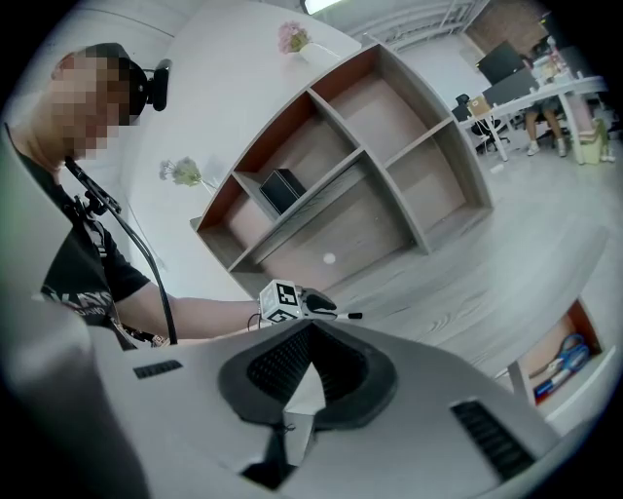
between the surface at <368, 240> and the surface at <360, 161> which is further from camera
Answer in a sentence. -> Between the surface at <368, 240> and the surface at <360, 161>, the greater distance from the camera belongs to the surface at <368, 240>.
between the surface at <340, 170> and the surface at <247, 215> which is further from camera
Answer in a sentence. -> Between the surface at <340, 170> and the surface at <247, 215>, the greater distance from the camera belongs to the surface at <247, 215>.
between the surface at <412, 334> and the surface at <305, 237> which is further from camera
Answer in a sentence. -> Between the surface at <412, 334> and the surface at <305, 237>, the greater distance from the camera belongs to the surface at <305, 237>.
Tell me the distance from the camera to the surface at <336, 140>. Answer in a sentence. -> The camera is separated from the surface at <336, 140> by 36.7 centimetres.
How long would a straight line from the surface at <305, 237> to the surface at <247, 215> be? Answer in a sentence. -> The surface at <305, 237> and the surface at <247, 215> sit about 23.9 centimetres from each other.
What is the true 3D distance from the surface at <336, 140> to the surface at <412, 334>? Answer in a sentence. -> The direct distance between the surface at <336, 140> and the surface at <412, 334> works out to 50.0 centimetres.
